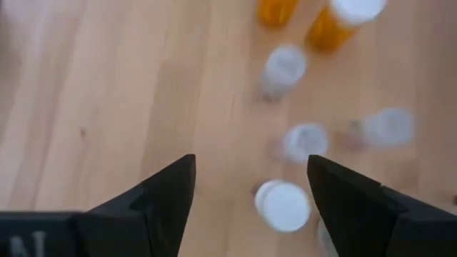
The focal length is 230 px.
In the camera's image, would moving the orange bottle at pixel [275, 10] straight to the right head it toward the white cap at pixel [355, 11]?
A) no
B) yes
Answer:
B
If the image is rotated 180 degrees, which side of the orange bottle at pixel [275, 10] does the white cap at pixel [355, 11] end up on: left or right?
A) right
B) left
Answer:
B
